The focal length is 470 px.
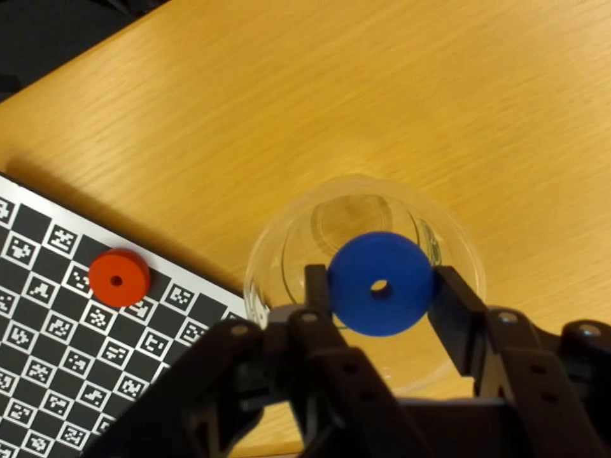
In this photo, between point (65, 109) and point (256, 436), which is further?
point (256, 436)

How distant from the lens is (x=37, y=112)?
0.280 meters

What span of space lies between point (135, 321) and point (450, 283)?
22.4 centimetres

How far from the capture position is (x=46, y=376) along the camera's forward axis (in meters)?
0.317

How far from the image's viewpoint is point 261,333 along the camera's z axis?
0.399ft

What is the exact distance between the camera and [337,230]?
0.285 meters

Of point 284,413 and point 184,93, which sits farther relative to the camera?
point 284,413

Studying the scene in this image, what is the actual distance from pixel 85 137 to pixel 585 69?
0.289 metres

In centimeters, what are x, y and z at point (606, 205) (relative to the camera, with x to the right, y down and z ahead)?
(17.6, -1.4, 27.8)

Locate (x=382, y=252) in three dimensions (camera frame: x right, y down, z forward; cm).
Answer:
(2.7, 0.9, 16.8)

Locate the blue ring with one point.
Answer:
(380, 259)

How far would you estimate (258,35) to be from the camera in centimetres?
26.1

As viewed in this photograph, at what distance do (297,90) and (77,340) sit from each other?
217 mm

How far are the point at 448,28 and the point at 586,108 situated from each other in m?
0.090

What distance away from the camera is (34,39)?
3.733 ft

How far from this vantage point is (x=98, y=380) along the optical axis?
31.9 cm

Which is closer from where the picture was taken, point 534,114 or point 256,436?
point 534,114

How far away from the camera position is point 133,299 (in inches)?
11.31

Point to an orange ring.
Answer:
[133,269]
